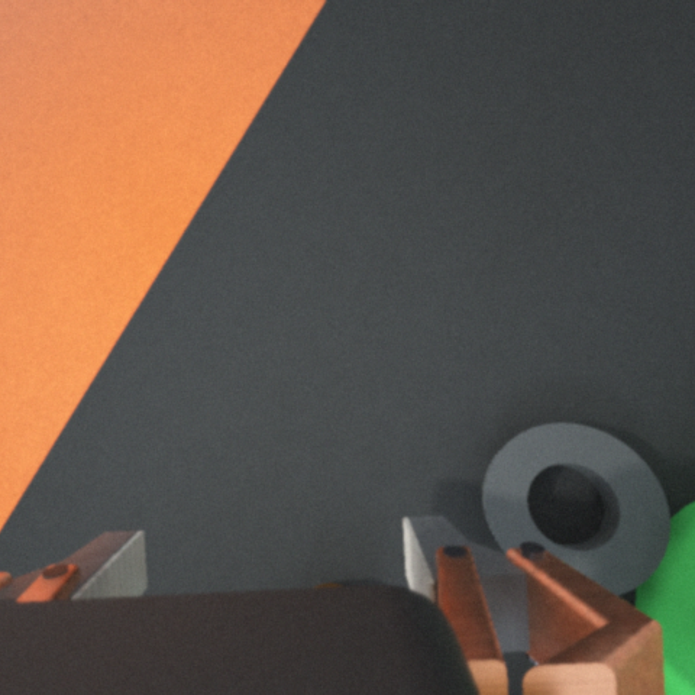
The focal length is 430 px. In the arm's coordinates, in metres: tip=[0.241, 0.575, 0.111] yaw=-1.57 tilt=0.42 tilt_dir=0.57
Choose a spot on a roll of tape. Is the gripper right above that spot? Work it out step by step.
Roll of tape: pixel (618, 485)
Going straight down, the gripper lands at: (358, 522)
Offset right in the image ~ 0.106 m
Offset up in the image ~ 0.011 m
Image right, in the arm's axes = (cos(yaw), sin(yaw)) = (cos(-1.57), sin(-1.57)) = (0.001, -1.000)
Image up, in the arm's axes = (-sin(yaw), cos(yaw)) = (1.000, 0.001)
Move = offset right * image right + offset up * image up = 0.106 * (0.001, -1.000) + 0.011 * (1.000, 0.001) = (0.011, -0.106) m
Target = tip + move = (0.241, 0.575) + (0.011, -0.106) = (0.252, 0.469) m
Length of the move = sqrt(0.011**2 + (-0.106)**2) = 0.107 m
Lined up (within 0.02 m)? 0.107 >= 0.02, so no
